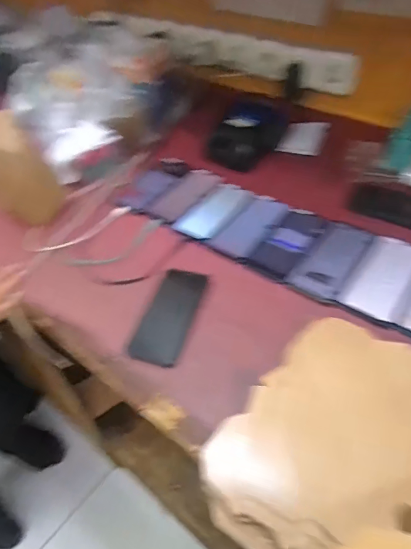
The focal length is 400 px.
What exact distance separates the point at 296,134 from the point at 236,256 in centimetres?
36.6

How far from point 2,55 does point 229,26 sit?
25.08 inches

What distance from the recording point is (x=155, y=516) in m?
1.17

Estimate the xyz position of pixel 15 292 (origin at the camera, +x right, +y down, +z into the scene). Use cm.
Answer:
(-29.9, 2.8, 62.5)

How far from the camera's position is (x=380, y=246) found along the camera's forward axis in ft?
2.06

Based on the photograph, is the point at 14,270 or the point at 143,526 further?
the point at 143,526

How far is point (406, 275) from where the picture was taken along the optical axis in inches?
23.16

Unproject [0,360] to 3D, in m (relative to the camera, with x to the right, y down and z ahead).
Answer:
(-0.610, 0.257, 1.185)

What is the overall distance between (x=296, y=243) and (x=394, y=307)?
17.4cm

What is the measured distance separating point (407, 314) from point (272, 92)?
60.4cm

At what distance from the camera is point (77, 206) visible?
0.76m

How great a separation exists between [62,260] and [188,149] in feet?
1.34

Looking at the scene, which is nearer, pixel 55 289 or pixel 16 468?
pixel 55 289

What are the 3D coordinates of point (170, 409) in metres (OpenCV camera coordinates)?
(-0.044, 0.168, 0.496)

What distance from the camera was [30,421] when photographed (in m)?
1.22

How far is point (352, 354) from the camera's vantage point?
0.47 metres

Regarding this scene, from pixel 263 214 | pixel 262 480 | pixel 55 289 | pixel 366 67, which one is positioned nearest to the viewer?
pixel 262 480

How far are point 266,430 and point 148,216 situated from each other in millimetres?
431

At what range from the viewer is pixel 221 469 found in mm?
420

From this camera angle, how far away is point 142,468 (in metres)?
1.00

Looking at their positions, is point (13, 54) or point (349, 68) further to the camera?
point (13, 54)

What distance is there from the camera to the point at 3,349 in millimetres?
1135

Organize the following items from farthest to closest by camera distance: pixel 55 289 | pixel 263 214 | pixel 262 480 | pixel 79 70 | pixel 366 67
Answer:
pixel 79 70 → pixel 366 67 → pixel 263 214 → pixel 55 289 → pixel 262 480
